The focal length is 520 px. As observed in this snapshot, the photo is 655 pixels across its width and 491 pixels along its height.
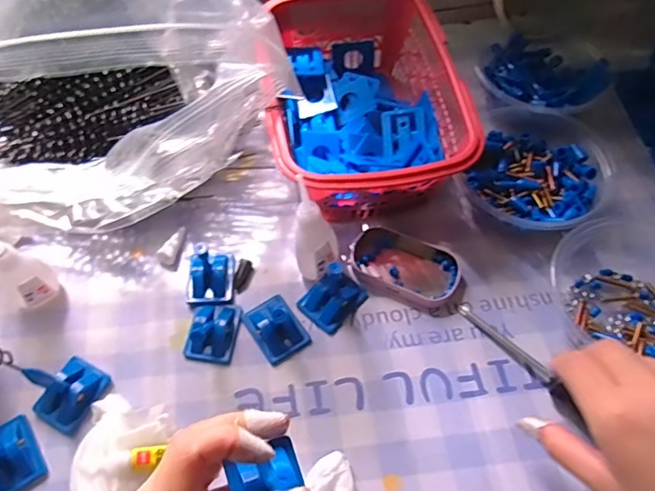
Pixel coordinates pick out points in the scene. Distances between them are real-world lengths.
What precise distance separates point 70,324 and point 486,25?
19.40 inches

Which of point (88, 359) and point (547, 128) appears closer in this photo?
point (88, 359)

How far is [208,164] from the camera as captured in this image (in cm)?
34.3

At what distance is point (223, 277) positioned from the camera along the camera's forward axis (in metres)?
0.386

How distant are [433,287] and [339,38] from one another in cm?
25.5

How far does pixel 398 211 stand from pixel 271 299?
12.6 centimetres

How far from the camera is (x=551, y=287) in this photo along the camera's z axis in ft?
1.279

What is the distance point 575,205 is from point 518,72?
147mm

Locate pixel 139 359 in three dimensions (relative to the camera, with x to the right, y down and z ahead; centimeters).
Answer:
(-13.4, 8.1, 35.8)

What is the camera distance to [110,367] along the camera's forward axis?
353 mm

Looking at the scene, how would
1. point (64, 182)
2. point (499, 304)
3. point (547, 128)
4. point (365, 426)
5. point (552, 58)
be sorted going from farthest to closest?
point (552, 58)
point (547, 128)
point (499, 304)
point (365, 426)
point (64, 182)

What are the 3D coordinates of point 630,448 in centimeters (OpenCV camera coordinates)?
(14.0, 9.5, 25.1)

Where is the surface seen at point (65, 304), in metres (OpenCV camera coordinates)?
(-0.201, 0.045, 0.383)

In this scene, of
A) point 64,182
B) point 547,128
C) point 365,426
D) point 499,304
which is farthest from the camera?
point 547,128

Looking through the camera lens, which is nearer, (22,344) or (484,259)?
(22,344)

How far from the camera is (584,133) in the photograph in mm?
420

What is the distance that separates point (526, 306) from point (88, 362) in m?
0.317

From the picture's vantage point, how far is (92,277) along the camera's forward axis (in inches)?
15.48

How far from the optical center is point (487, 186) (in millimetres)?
421

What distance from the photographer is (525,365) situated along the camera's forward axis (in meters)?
0.363

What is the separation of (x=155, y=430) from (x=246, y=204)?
196mm

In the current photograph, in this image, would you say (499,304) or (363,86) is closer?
(499,304)

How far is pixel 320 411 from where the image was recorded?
34.4 centimetres
